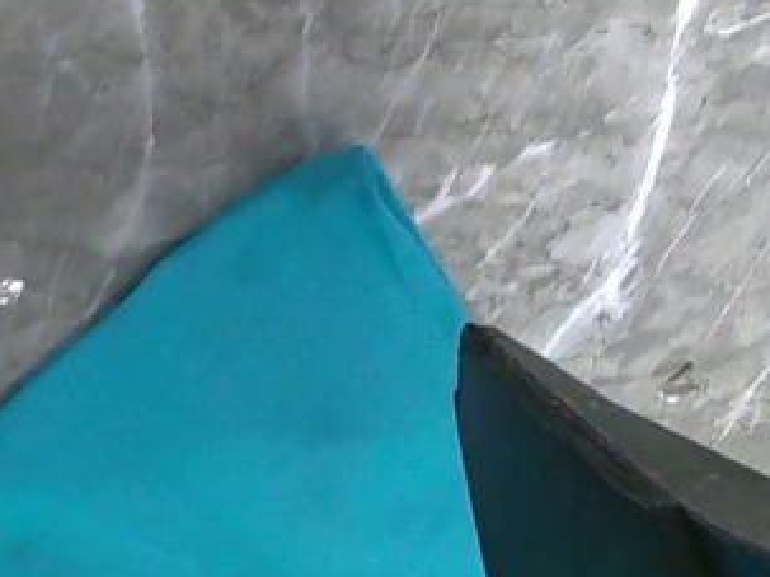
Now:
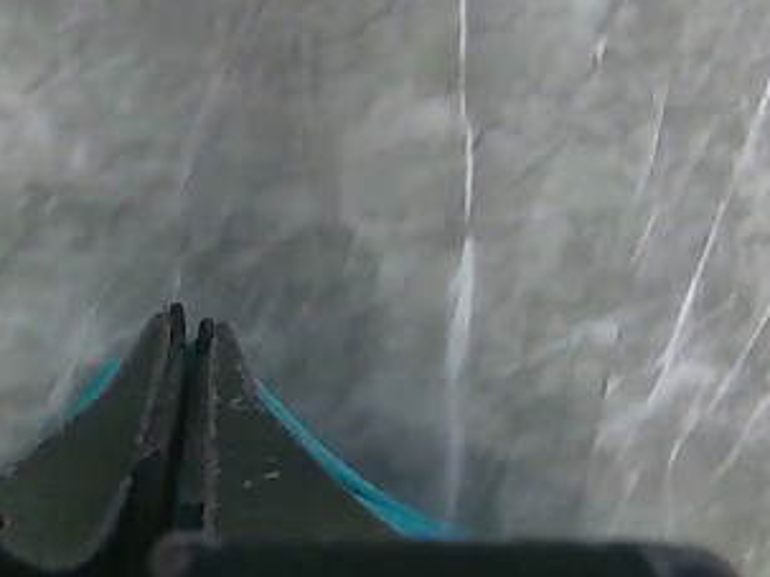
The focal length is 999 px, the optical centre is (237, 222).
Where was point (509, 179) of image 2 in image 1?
out of view
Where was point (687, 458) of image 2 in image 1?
out of view
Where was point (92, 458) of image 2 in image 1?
on the gripper
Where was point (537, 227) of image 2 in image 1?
out of view
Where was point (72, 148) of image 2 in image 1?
out of view
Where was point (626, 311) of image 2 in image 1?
out of view
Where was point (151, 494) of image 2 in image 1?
on the gripper
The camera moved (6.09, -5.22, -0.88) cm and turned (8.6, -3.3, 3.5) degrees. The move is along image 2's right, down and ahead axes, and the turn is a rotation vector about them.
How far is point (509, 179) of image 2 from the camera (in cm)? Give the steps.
Match in image 1: out of view, so can't triangulate
Depth by eye ≈ 22.3 cm
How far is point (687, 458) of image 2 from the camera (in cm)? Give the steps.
Match in image 1: out of view, so can't triangulate
Depth by eye ≈ 25.3 cm
